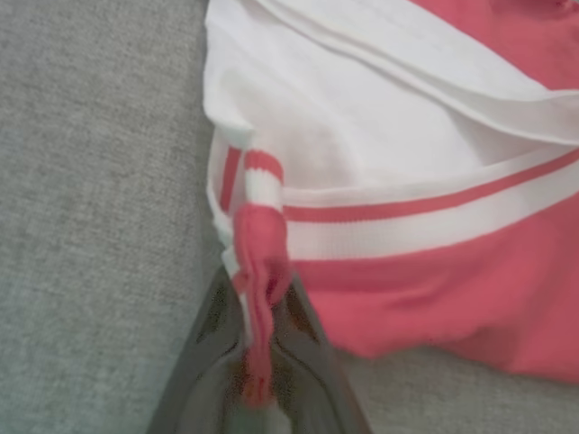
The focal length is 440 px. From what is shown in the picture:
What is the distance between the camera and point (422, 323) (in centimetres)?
10.6

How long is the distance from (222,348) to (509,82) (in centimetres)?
11.7

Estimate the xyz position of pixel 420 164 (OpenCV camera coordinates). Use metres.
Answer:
(0.034, -0.014, 0.118)

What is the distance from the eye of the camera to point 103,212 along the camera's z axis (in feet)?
0.294

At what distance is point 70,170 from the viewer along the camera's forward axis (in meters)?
0.090

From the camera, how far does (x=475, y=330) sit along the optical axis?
0.112 metres

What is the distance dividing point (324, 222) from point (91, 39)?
7.2cm

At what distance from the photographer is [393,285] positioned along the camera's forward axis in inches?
4.19

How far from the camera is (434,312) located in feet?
0.356

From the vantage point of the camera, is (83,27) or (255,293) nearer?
(255,293)

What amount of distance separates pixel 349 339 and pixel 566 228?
0.282 feet

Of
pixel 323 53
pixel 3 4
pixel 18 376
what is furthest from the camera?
pixel 323 53

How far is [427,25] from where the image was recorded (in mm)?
140

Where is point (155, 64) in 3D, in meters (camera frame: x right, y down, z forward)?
(-0.034, -0.039, 0.112)

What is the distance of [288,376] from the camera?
7.4 centimetres

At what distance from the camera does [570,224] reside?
0.141m

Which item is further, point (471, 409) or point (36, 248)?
point (471, 409)

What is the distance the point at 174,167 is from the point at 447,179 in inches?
2.73

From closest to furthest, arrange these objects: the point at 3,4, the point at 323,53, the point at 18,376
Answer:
the point at 18,376 < the point at 3,4 < the point at 323,53

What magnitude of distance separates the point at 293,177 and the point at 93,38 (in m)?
0.060

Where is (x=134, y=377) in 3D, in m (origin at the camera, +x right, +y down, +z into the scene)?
(-0.030, 0.031, 0.081)

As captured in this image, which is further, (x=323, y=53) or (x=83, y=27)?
(x=323, y=53)

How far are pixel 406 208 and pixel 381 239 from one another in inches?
0.43
